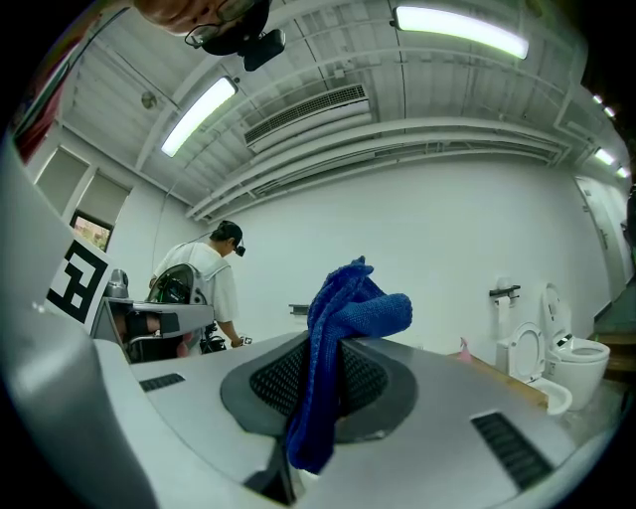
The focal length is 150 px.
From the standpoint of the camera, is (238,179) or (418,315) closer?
(418,315)

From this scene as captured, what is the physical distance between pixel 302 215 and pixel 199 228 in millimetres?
2496

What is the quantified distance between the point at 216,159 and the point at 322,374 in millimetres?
2825

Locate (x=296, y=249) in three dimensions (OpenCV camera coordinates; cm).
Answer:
(-28.2, -8.1, 170.6)

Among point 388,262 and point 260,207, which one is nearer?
point 388,262

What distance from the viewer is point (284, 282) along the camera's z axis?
5.315 feet

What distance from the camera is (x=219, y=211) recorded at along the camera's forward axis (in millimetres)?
2760

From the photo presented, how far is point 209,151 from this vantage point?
163.4 cm

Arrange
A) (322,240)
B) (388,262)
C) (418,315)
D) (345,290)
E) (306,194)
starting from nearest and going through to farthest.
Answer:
(345,290) < (418,315) < (388,262) < (322,240) < (306,194)

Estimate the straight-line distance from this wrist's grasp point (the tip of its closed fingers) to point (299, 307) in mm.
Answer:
1393

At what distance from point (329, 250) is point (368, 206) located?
63.9 centimetres

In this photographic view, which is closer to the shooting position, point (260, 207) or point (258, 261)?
point (258, 261)

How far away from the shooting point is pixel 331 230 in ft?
5.287

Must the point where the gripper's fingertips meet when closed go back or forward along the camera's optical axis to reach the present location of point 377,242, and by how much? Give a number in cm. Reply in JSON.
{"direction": "forward", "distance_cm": 126.7}

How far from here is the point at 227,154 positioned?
1.753 m

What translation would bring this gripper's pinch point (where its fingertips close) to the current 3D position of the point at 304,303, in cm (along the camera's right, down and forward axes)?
(-15.8, 42.5, 134.2)

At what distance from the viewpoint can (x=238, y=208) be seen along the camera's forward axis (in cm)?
239.3

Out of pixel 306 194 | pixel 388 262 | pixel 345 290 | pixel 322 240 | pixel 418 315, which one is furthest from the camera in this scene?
pixel 306 194

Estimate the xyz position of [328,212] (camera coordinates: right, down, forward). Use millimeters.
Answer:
(87, -514, 1708)

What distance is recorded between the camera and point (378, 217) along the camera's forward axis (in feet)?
4.765

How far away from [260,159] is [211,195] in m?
1.097

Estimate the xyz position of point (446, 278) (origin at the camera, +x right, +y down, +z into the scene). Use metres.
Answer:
(1.057, 0.192, 1.031)

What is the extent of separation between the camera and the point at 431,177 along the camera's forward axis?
1347 millimetres

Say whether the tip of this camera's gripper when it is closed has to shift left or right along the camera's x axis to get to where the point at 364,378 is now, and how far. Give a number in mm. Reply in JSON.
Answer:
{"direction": "right", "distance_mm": 29}

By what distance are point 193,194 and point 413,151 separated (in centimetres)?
383.6

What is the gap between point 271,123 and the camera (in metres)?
1.268

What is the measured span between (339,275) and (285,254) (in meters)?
1.700
